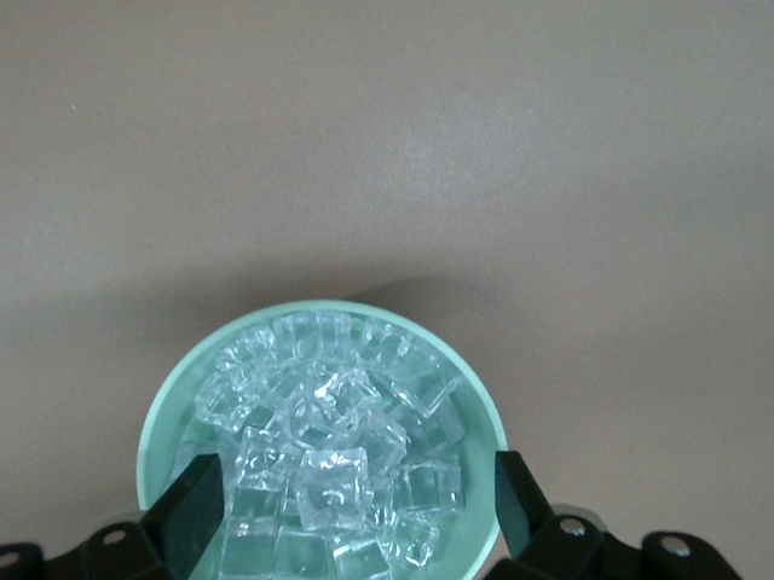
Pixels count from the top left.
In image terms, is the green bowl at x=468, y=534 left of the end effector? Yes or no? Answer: No.
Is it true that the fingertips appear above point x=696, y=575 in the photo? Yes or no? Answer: Yes.
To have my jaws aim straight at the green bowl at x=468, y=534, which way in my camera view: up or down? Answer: Shift down, then it points at the green bowl at x=468, y=534.
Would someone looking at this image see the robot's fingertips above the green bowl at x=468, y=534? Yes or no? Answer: Yes.
